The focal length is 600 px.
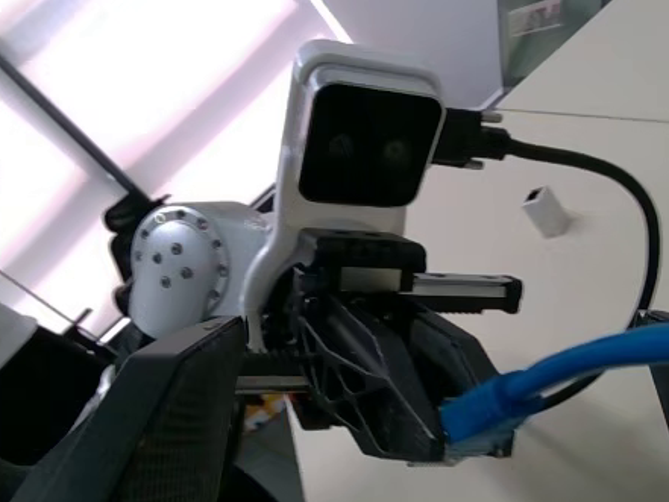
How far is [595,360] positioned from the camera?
0.085 meters

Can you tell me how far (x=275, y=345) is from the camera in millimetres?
205

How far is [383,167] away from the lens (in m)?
0.189

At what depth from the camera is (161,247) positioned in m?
0.280

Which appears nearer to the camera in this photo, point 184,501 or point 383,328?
point 184,501

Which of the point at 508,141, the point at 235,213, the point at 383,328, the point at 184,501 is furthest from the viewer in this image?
the point at 235,213

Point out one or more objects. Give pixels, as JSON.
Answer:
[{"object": "cable", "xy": [662, 355]}]

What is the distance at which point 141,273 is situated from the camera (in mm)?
287

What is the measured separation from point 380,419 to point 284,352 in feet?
0.274

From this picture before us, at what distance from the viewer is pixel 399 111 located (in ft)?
0.588

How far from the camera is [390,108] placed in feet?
0.585

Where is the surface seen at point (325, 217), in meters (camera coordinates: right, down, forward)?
(-0.003, -0.011, 0.199)

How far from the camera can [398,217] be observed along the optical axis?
203mm

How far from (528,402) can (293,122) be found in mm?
125

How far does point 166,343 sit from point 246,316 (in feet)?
0.409

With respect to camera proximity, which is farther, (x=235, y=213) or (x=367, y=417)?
(x=235, y=213)

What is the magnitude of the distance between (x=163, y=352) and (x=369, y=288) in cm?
11.9

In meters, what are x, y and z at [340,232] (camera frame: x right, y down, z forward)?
(0.002, -0.006, 0.196)
